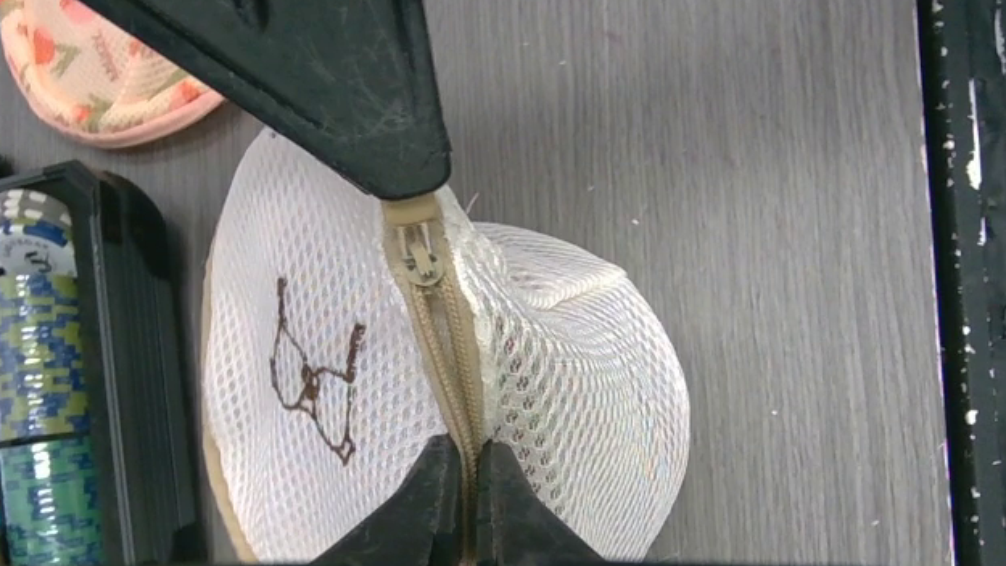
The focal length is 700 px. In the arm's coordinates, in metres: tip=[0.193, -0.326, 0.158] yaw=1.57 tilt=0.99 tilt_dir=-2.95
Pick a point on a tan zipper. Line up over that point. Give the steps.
Tan zipper: pixel (419, 251)
Where the gripper would land: (569, 445)
Error right in the image ~ 0.000 m
Error up in the image ~ 0.037 m
Image right, in the arm's axes = (cos(yaw), sin(yaw)) = (cos(1.57), sin(1.57)) = (0.001, 1.000)
Image up, in the arm's axes = (-sin(yaw), cos(yaw)) = (-1.000, 0.001)
Move = error right * image right + error up * image up = 0.000 * (0.001, 1.000) + 0.037 * (-1.000, 0.001) = (-0.037, 0.000) m
New position = tip + move = (0.193, -0.326) + (-0.037, 0.000) = (0.156, -0.326) m
Distance to move = sqrt((-0.037)**2 + 0.000**2) = 0.037 m
Lined up before the move (within 0.02 m)? 0.037 >= 0.02, so no
